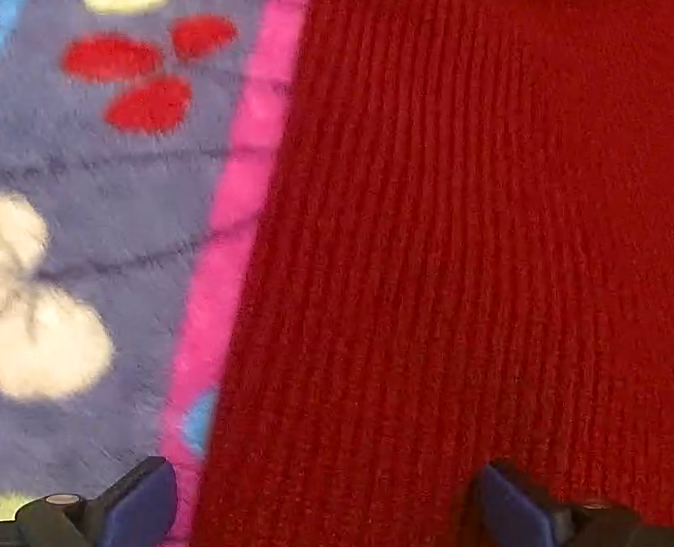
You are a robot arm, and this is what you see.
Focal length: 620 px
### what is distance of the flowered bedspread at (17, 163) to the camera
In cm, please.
approx. 17.9cm

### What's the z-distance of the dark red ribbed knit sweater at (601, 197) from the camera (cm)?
approx. 19.8cm

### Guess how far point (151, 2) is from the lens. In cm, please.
approx. 21.8cm

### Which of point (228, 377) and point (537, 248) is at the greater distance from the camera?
point (537, 248)

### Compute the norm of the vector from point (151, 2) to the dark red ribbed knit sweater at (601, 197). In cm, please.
approx. 18.1cm

